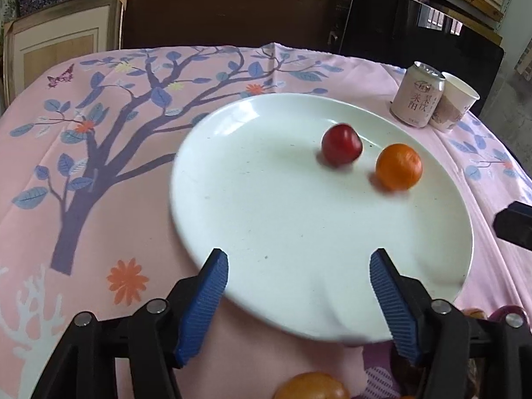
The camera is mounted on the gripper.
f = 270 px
(1) I'd like the distance from the camera to the plum @ <341, 150>. I need it in centimetres. Answer in a sentence.
Solution: That's 23.8 cm.
(2) Jaw opening for the plum @ <341, 150>, in centimetres? Tell me briefly.
Solution: 3.9 cm, roughly.
